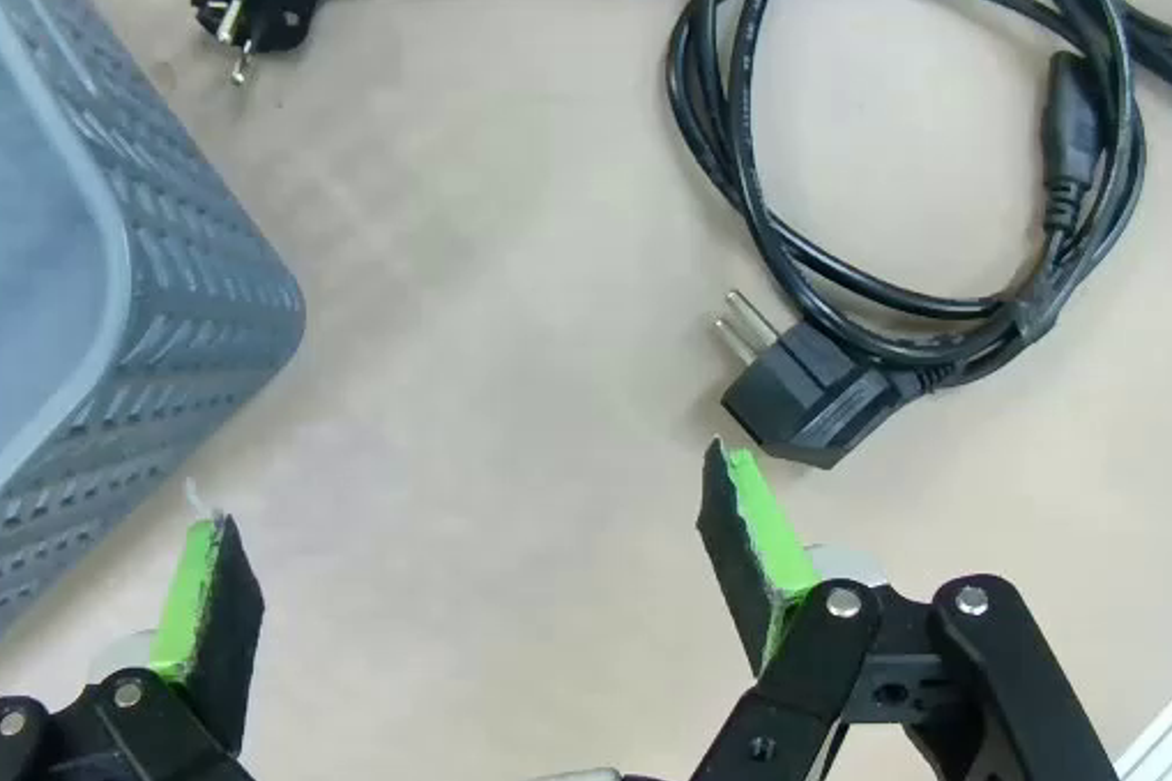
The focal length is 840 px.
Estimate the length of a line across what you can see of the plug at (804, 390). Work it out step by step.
Real span ≈ 3.4 cm
Opposite edges: (774, 456), (829, 339)
Span in the image = sqrt((829 - 774)^2 + (456 - 339)^2) = 129 px
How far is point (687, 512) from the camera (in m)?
0.232
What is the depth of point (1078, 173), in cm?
21.2
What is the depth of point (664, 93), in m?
0.242
